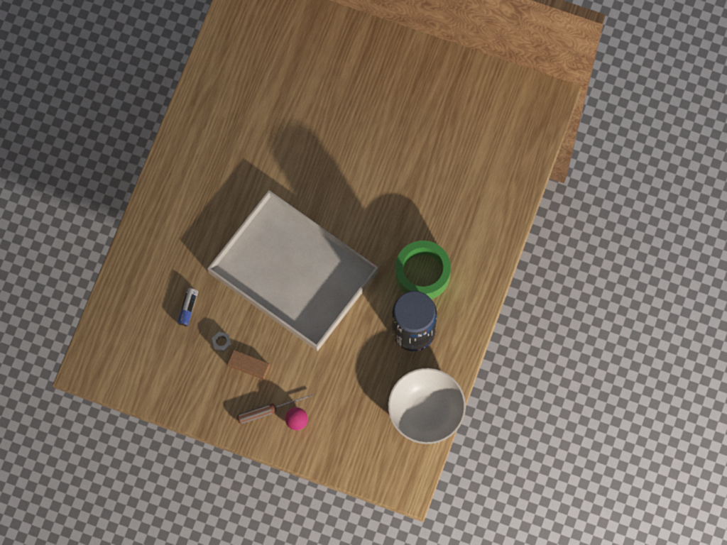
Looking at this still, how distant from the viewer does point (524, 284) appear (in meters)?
4.962

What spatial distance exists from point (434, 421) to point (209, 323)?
464mm

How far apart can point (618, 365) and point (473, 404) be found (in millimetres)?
324

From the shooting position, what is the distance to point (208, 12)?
14.720 ft

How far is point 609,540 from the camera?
4.811 m

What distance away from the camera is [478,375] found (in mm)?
4910

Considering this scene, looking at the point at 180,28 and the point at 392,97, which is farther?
the point at 180,28

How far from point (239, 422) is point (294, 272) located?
310 mm

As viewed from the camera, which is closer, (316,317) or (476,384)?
(316,317)

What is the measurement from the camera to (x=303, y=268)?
4.342 metres

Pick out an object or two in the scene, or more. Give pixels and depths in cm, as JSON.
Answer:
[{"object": "nut", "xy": [221, 336], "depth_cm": 429.8}]

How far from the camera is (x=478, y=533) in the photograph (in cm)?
481.9

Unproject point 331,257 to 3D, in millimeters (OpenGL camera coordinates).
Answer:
(-60, 29, -4347)

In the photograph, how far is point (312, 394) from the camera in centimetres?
426.8

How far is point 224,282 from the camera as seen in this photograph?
14.178ft

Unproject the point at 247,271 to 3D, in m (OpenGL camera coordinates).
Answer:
(-0.221, 0.002, -4.342)

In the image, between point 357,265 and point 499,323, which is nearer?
point 357,265

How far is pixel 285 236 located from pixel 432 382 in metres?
0.402
